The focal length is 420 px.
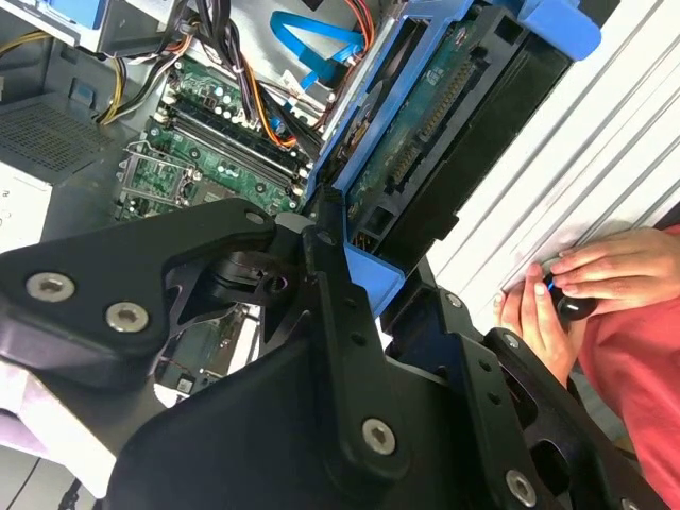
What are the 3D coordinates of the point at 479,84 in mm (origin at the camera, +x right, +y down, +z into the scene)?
(33, -39, 98)

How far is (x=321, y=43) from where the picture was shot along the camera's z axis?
39.6cm

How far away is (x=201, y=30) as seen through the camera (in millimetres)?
382

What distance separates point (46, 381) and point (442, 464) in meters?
0.067

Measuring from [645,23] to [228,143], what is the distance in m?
0.408

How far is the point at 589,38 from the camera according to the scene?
0.295 feet

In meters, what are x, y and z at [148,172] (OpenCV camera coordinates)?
(-0.203, -0.084, 0.446)

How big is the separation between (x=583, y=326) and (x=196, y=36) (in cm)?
54.4

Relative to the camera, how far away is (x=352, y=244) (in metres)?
0.127

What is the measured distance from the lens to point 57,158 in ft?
1.091

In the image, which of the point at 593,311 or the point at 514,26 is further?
the point at 593,311

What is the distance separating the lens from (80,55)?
400 millimetres

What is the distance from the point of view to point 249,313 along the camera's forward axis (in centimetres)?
53.6

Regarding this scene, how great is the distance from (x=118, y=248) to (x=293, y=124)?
30.3 cm

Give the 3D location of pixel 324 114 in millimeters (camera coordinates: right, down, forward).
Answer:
(-12, -119, 363)

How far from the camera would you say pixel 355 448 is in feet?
0.204

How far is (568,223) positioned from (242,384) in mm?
504

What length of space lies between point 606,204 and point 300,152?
349mm

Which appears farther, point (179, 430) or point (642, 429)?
point (642, 429)

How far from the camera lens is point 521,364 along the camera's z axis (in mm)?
113

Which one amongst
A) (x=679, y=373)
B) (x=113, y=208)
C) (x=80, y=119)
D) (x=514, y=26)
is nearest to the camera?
(x=514, y=26)

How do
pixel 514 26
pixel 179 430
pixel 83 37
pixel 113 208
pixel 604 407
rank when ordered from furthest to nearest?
pixel 604 407 > pixel 113 208 > pixel 83 37 > pixel 514 26 > pixel 179 430

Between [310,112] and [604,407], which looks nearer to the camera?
[310,112]
